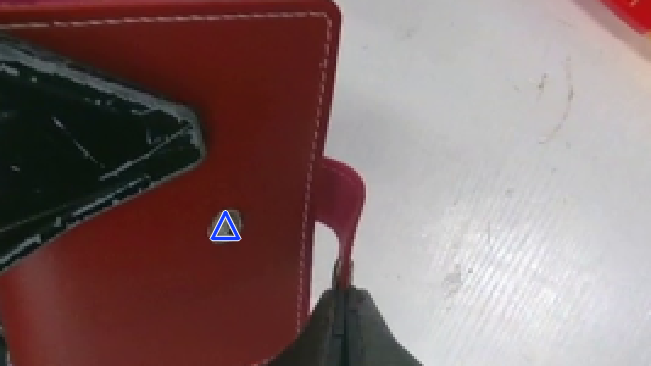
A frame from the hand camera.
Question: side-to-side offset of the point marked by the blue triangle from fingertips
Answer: 2.8 centimetres left

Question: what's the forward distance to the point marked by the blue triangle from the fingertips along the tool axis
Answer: 1.1 centimetres

